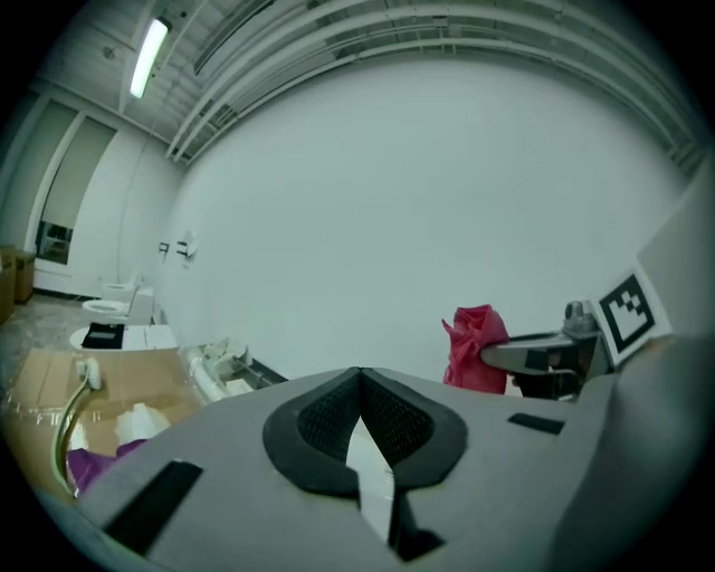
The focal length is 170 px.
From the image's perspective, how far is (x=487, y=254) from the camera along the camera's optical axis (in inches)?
13.47

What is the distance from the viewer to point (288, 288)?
1.743 feet

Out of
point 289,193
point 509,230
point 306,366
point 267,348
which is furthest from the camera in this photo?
point 289,193

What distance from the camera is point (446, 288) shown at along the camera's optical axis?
0.368m

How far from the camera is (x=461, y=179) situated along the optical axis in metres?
0.381

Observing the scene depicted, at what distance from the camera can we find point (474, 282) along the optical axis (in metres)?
0.347

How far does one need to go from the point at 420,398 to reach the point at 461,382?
6.00 inches

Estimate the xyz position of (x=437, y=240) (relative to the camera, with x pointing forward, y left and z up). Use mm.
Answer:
(389, -198, 111)

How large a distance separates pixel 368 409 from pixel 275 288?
55.3 centimetres

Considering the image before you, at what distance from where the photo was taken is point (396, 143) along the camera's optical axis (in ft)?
1.538

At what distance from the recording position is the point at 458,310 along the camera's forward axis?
212 mm

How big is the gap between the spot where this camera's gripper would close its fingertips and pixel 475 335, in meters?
0.138

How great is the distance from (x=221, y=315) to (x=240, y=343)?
0.714ft

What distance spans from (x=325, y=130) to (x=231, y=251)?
28.65 inches

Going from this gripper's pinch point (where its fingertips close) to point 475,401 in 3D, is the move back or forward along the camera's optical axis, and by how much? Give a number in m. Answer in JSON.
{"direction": "back", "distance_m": 0.054}

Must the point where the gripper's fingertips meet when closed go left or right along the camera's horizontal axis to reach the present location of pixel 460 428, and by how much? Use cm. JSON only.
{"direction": "right", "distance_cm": 2.9}

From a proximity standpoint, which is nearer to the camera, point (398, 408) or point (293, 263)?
point (398, 408)

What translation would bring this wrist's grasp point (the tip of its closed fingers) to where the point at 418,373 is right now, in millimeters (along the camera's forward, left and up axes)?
(253, -137, -158)

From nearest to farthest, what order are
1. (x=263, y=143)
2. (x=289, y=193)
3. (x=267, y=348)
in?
(x=267, y=348), (x=289, y=193), (x=263, y=143)

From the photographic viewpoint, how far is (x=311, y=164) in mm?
590

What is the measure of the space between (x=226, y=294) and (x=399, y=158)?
0.902 m

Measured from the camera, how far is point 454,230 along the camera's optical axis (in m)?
0.377

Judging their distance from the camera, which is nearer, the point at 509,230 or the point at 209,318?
the point at 509,230

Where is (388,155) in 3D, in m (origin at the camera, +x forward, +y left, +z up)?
(0.471, -0.101, 0.427)

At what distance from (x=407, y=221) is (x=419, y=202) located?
2.64 inches

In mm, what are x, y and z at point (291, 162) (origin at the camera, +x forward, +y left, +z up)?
(645, 304, 563)

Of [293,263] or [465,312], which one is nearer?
[465,312]
